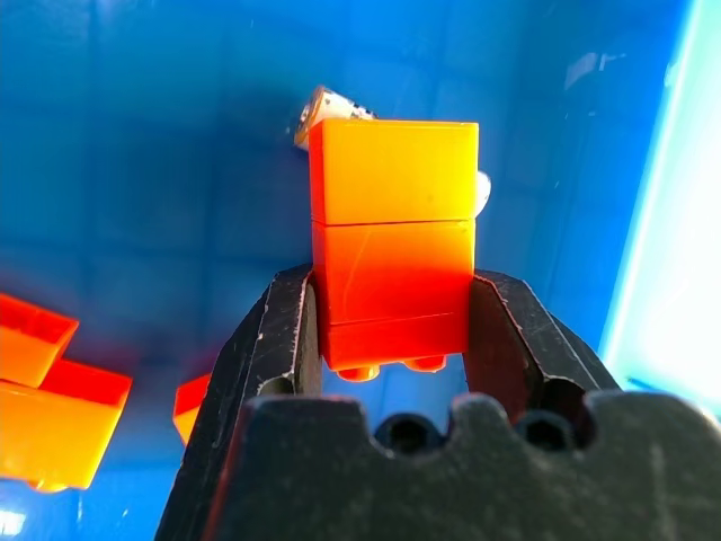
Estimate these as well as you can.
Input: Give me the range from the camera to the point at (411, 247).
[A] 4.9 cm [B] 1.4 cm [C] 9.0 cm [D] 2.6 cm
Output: C
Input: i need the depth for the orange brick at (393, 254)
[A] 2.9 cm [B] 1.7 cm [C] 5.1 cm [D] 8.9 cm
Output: D
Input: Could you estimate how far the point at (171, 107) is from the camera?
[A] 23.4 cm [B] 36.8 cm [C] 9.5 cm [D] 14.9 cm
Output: C
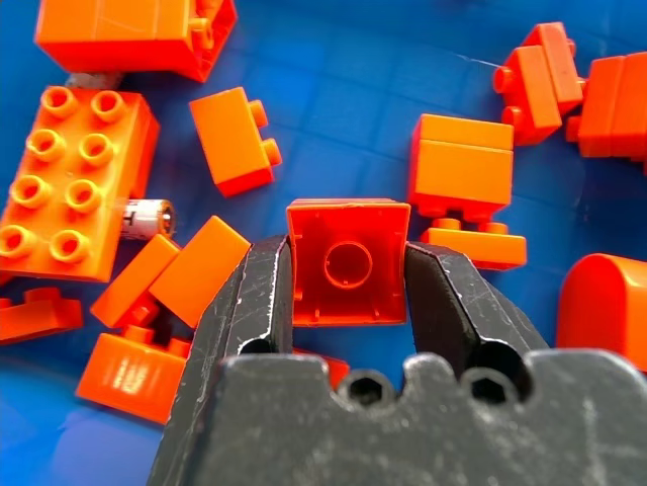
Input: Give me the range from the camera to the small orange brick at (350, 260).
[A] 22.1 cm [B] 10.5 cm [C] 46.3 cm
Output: B
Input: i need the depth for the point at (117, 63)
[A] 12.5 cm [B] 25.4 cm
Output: A
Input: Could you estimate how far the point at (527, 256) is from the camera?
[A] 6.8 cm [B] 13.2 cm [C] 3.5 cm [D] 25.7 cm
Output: B
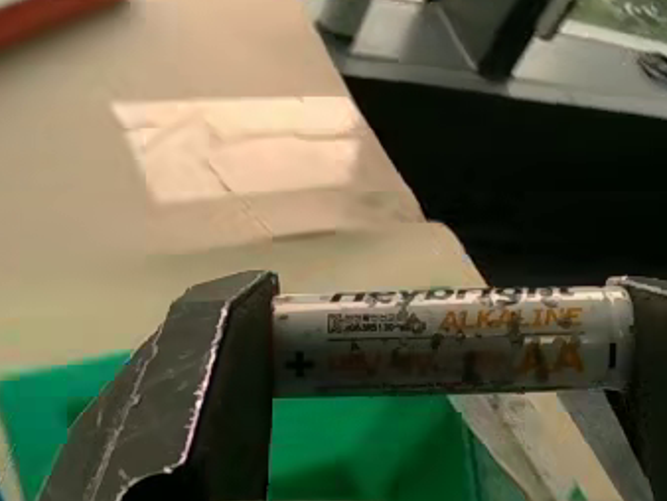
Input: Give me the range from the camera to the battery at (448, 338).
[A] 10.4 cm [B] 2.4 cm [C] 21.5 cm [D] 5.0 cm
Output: A
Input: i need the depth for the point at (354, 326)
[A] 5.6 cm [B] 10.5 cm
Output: B
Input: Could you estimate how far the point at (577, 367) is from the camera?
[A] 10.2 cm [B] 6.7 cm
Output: A
